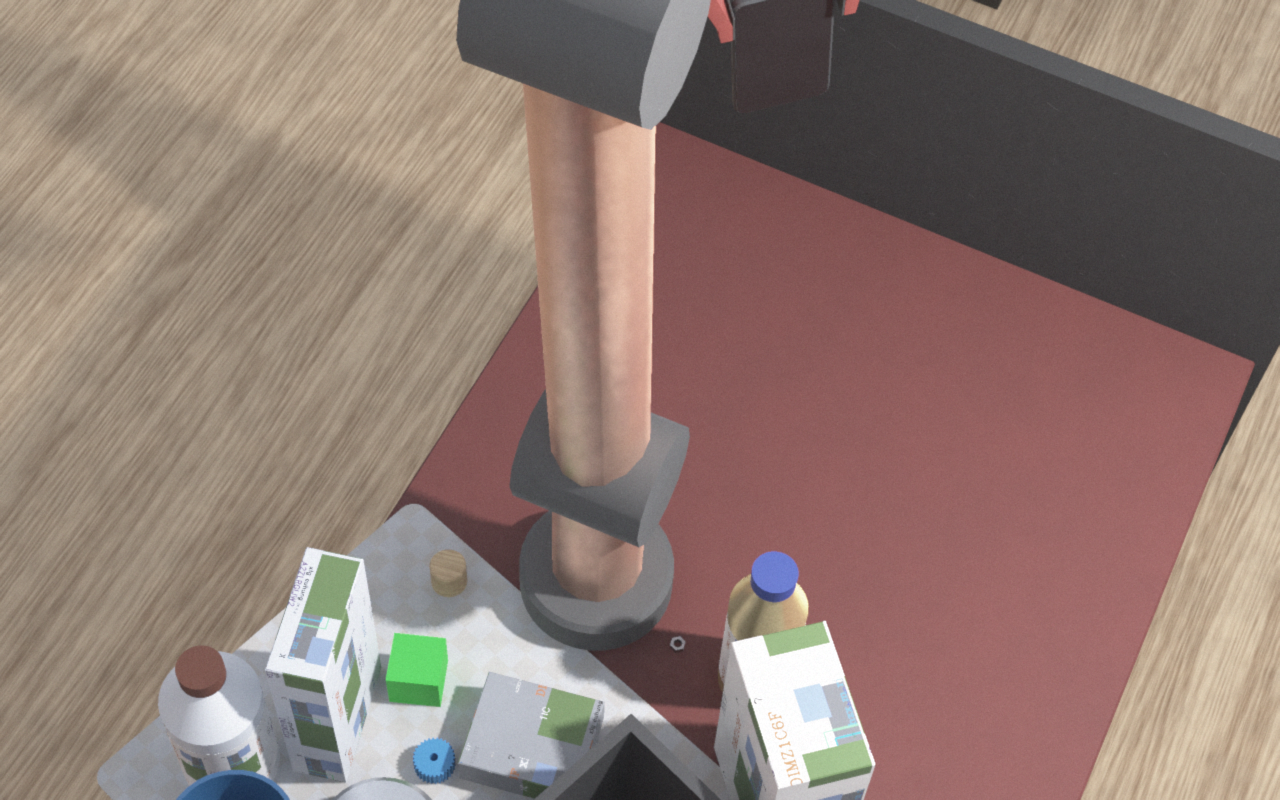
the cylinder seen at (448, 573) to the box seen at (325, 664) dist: 0.20 metres
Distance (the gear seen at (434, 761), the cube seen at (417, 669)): 0.06 metres
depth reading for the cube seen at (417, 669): 1.42 metres
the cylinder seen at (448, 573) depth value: 1.47 metres
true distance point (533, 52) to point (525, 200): 1.82 metres
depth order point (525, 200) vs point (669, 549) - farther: point (525, 200)
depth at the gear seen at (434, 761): 1.41 metres
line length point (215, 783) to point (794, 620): 0.38 metres
